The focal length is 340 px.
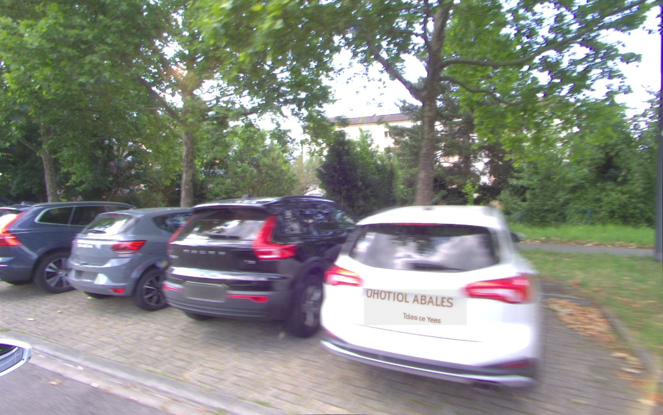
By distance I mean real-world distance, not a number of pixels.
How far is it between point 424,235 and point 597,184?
22.0m

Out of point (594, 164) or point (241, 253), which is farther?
point (594, 164)

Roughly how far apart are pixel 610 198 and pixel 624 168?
149 centimetres

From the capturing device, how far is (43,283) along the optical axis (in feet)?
19.9

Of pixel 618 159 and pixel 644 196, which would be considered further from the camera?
pixel 618 159

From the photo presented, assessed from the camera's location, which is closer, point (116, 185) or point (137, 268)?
point (137, 268)

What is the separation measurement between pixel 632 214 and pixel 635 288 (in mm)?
13807

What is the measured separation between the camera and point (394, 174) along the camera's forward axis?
16302 mm

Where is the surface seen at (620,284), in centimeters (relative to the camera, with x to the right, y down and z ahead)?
(480, 113, 564)

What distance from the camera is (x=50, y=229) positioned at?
6.26 m

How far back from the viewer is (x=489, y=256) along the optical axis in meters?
2.51

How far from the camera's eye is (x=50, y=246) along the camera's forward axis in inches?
241

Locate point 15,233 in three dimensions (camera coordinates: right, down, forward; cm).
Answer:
(-541, 33, 578)

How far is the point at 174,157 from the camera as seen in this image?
23838 mm

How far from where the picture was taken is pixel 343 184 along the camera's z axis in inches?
645

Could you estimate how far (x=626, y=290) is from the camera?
529 centimetres

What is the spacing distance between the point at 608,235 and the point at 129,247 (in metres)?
16.0

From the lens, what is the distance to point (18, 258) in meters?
5.82

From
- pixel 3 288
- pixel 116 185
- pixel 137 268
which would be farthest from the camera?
pixel 116 185

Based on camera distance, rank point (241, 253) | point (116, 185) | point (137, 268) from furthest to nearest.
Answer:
point (116, 185) → point (137, 268) → point (241, 253)

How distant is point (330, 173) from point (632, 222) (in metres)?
14.3

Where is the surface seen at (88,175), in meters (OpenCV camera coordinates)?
(-10.78, -1.64, 15.02)

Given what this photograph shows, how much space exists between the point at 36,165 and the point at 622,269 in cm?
3377
